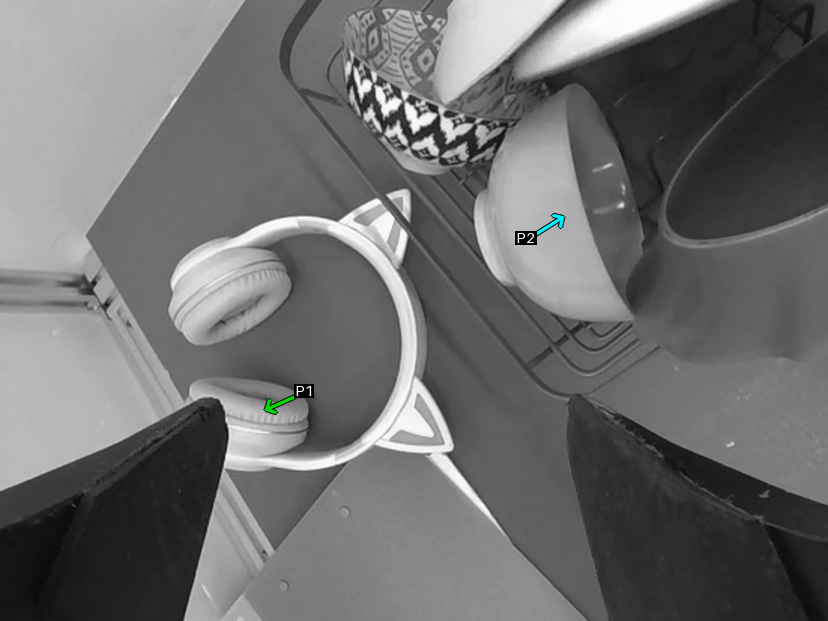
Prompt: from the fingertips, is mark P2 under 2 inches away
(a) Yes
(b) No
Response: b

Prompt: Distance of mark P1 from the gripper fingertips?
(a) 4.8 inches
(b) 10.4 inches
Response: b

